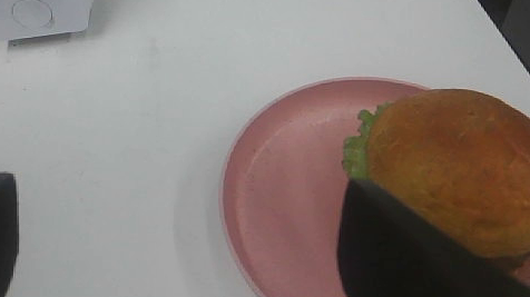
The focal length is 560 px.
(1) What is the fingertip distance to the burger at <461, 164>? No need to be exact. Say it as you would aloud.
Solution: Two hundred three millimetres.
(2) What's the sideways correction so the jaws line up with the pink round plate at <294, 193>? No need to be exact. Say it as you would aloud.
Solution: Right by eighty-two millimetres.
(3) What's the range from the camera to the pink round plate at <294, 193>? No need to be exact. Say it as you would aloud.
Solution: Three hundred eighty-eight millimetres.
